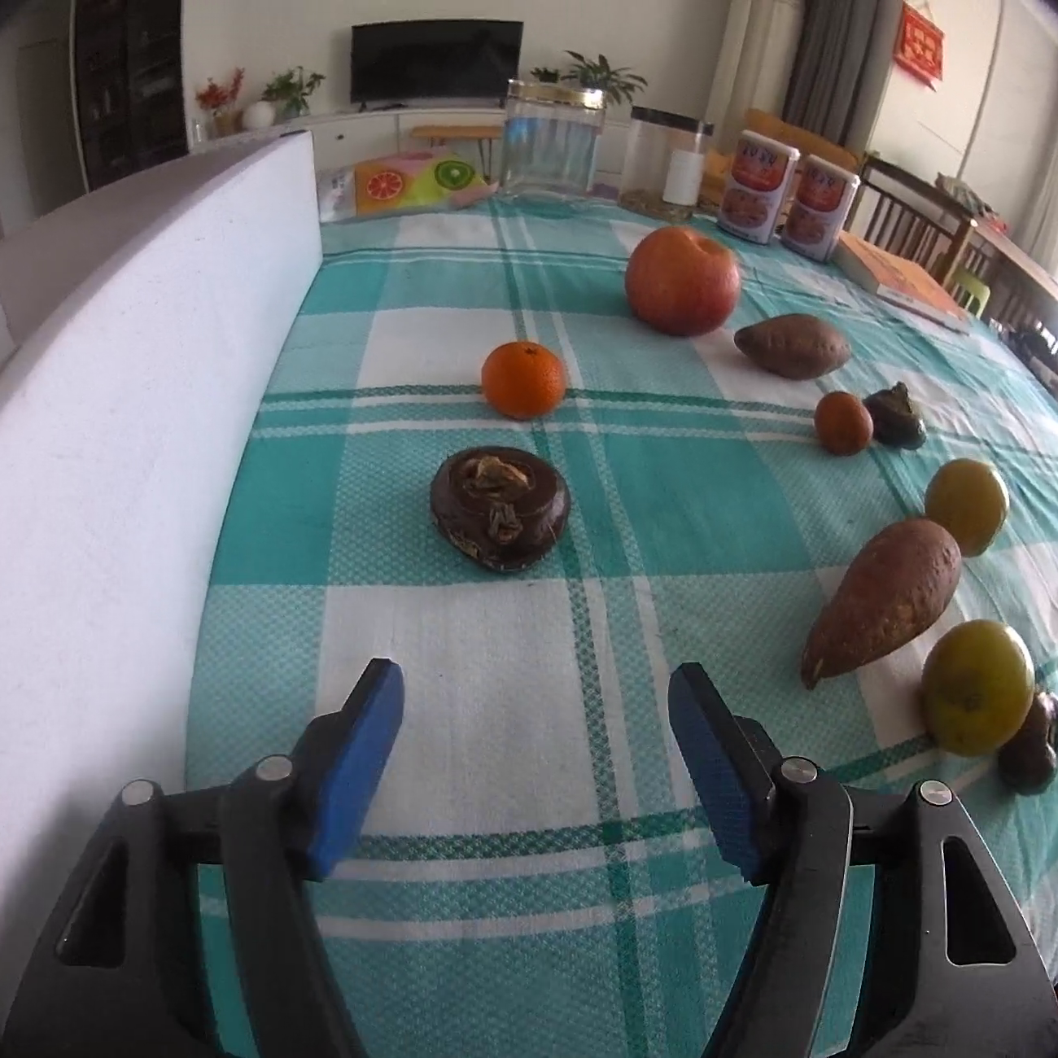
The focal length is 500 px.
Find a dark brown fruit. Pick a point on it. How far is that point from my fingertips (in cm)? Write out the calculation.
Where the fingertips would meet: at (531, 670), depth ≈ 13.1 cm
Dark brown fruit: at (500, 504), depth ≈ 15.2 cm
Ahead = object depth - fingertip depth = 15.2 - 13.1 = 2.1 cm
Right of the fingertips ≈ -1.0 cm
Down from the fingertips ≈ -4.5 cm
Straight-line distance = √(ahead² + right² + down²) = √(2.1² + (-1.0)² + (-4.5)²) = 5.1 cm
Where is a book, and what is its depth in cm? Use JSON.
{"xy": [898, 281], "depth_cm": 40.9}
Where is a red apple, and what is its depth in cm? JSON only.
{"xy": [681, 277], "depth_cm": 23.4}
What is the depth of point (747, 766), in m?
0.08
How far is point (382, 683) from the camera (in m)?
0.11
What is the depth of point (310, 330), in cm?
23.4
